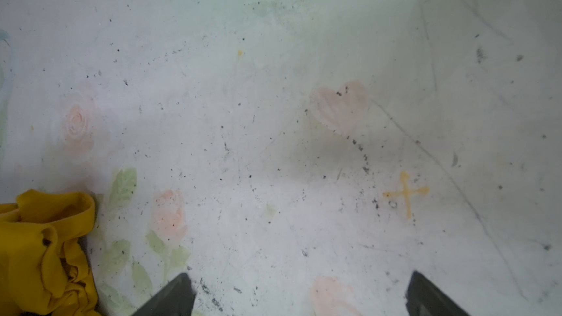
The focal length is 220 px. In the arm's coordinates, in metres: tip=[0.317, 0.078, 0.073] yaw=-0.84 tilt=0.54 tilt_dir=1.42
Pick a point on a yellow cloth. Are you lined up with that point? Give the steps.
Yellow cloth: pixel (43, 282)
Spot straight below the gripper: (329, 230)
Gap right in the image ≈ -0.249 m
Gap up in the image ≈ -0.058 m
Image right, in the arm's axes = (cos(yaw), sin(yaw)) = (cos(-0.84), sin(-0.84)) = (0.667, -0.745)
Image up, in the arm's axes = (-sin(yaw), cos(yaw)) = (0.745, 0.667)
Move = gap right × image right + gap up × image up = -0.249 × (0.667, -0.745) + (-0.058) × (0.745, 0.667) = (-0.209, 0.147) m
New position = tip + move = (0.317, 0.078) + (-0.209, 0.147) = (0.108, 0.225) m
Length of the move = √((-0.209)² + 0.147²) = 0.256 m
Lined up (within 0.02 m)? 0.256 ≥ 0.02, so no
